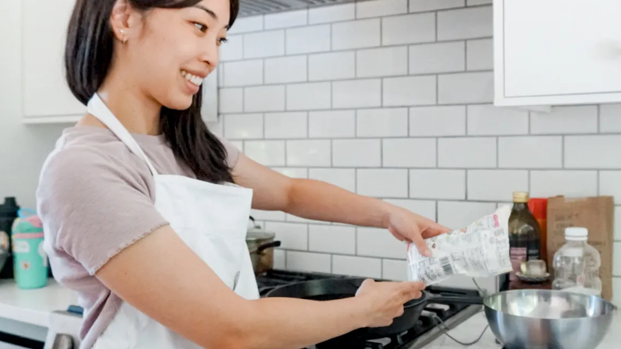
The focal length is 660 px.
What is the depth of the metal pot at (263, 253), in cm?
203.3
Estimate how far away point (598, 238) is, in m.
1.652
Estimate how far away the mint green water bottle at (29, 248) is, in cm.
218.0
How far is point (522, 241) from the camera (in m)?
1.628
